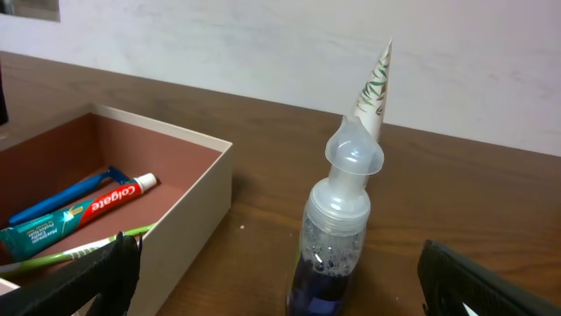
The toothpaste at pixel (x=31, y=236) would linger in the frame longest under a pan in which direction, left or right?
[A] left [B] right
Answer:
[A]
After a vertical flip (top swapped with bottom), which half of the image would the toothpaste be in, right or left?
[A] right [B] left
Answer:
[B]
